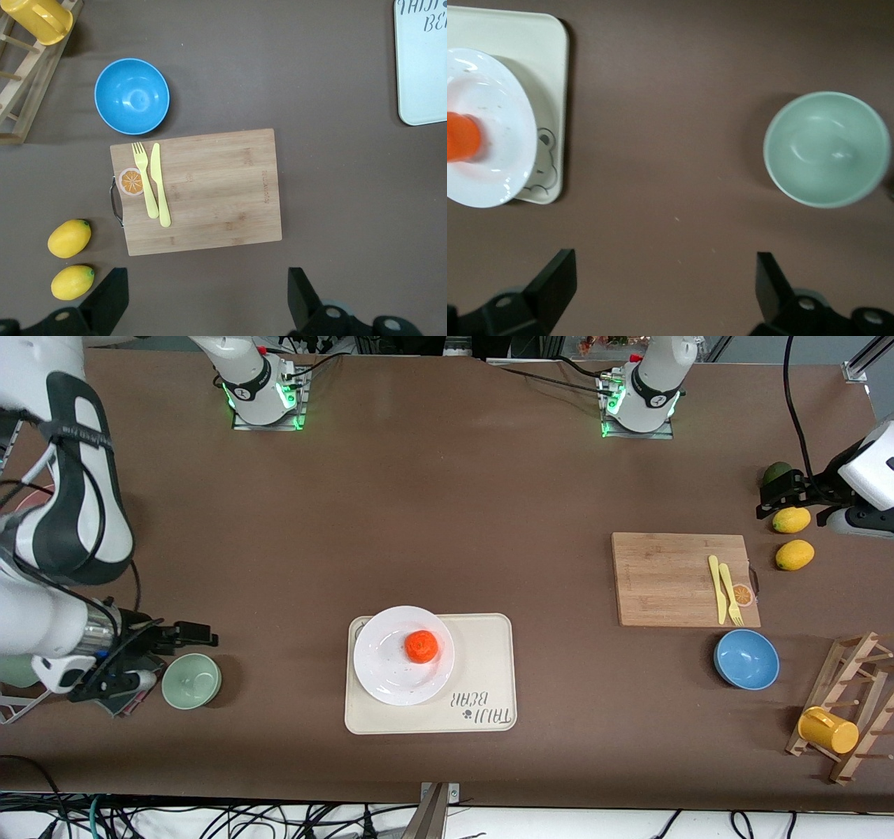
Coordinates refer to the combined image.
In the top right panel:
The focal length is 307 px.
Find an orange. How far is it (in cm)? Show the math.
Position in the image: (453, 136)
Endpoints: (458, 113), (458, 161)
Size in the image = 161 - 113 = 48 px
Physical size: about 6.9 cm
Depth = focal length * physical size / size in the image = 307 * 6.9 / 48 = 44.1 cm
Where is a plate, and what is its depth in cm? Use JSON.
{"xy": [497, 154], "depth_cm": 46.7}
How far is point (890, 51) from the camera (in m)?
0.335
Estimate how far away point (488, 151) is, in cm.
47.1
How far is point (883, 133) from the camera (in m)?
0.301
